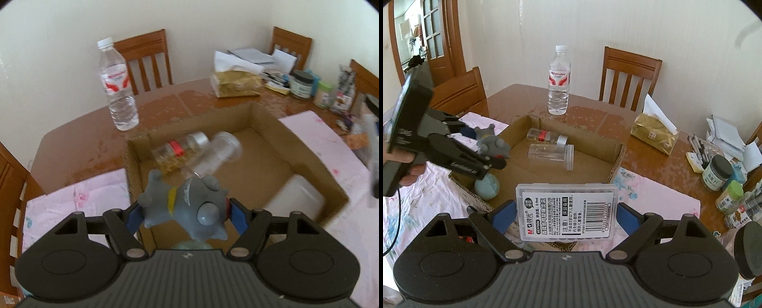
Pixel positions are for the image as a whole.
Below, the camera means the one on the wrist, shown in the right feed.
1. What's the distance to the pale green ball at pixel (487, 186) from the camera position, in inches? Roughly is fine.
I'd say 12 in.
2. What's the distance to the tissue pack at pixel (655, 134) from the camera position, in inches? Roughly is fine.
I'd say 17 in.
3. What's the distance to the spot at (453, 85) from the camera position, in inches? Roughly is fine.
I'd say 21 in.
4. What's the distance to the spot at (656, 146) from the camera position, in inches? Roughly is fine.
I'd say 17 in.
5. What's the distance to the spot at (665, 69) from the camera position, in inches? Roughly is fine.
I'd say 35 in.
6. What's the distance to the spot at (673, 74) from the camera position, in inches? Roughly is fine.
I'd say 35 in.
